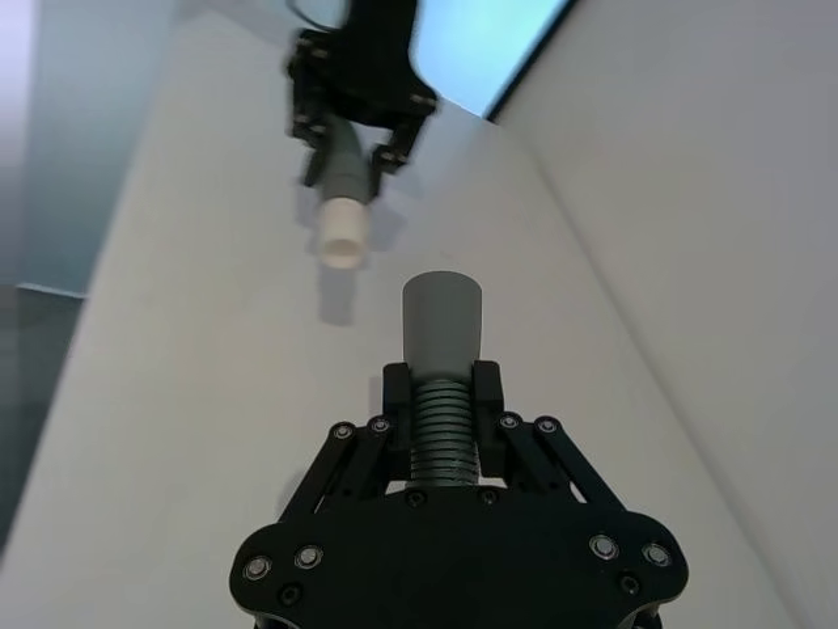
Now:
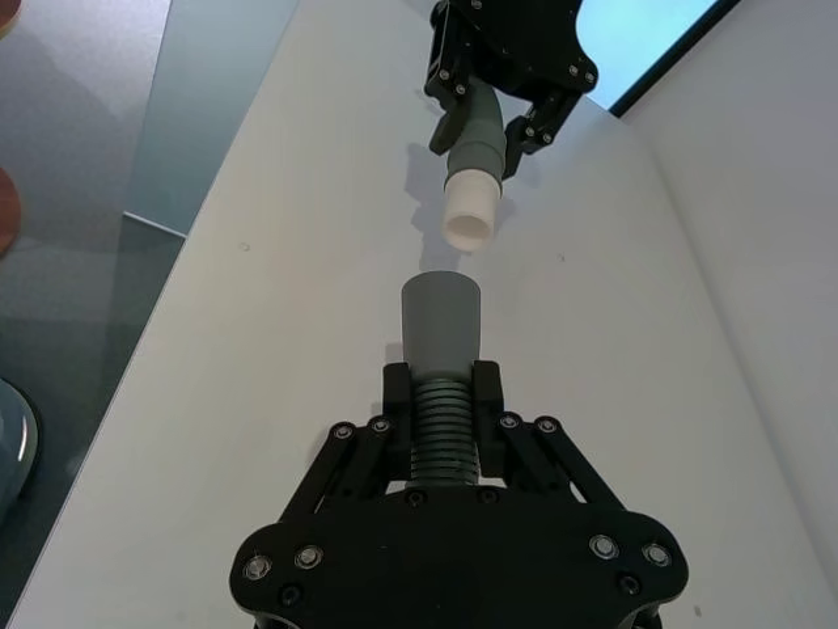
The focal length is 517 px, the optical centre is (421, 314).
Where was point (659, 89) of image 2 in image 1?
[524, 92]
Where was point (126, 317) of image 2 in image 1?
[38, 393]
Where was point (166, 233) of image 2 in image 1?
[69, 299]
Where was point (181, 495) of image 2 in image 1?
[121, 528]
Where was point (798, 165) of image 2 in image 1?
[643, 145]
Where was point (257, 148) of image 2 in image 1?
[144, 205]
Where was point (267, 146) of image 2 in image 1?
[154, 201]
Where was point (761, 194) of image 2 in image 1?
[620, 174]
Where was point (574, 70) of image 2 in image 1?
[416, 97]
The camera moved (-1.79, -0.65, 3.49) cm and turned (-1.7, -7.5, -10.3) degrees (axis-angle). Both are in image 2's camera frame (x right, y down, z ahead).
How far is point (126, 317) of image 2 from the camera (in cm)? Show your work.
Match in image 1: (38, 393)
Lens distortion: small
With the camera's turn undone = (38, 393) rotated by (1.7, 7.5, 10.3) degrees = (129, 314)
Parallax in x = 129 - 126 = 3 px, too small to triangulate
Depth by eye ≈ 100.2 cm
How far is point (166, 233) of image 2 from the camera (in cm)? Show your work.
Match in image 1: (69, 299)
Lens distortion: small
With the camera's turn undone = (69, 299) rotated by (1.7, 7.5, 10.3) degrees = (168, 233)
Parallax in x = 168 - 166 = 2 px, too small to triangulate
Depth by eye ≈ 113.9 cm
